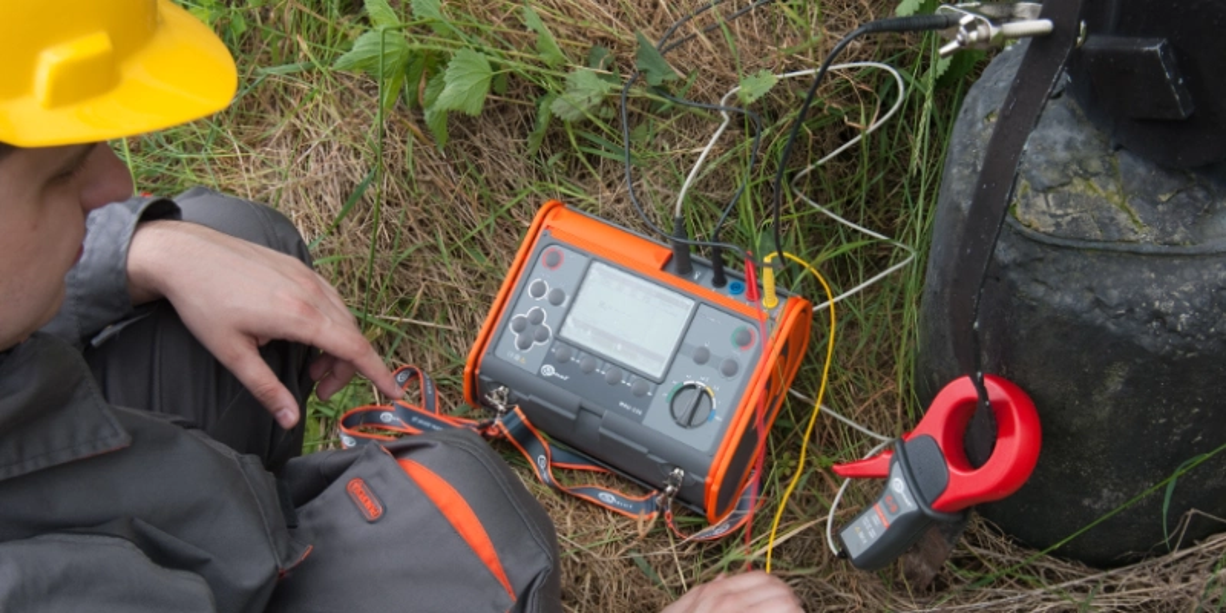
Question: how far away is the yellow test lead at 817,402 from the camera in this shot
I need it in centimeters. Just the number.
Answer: 138.2

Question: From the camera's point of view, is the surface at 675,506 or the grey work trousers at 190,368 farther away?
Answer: surface at 675,506

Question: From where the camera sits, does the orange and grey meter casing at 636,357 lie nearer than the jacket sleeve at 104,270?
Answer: no

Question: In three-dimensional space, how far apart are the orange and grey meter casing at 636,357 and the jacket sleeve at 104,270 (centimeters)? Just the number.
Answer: 46.4

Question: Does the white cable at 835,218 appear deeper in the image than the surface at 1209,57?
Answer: yes

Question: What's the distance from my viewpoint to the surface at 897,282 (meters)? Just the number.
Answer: 1.459

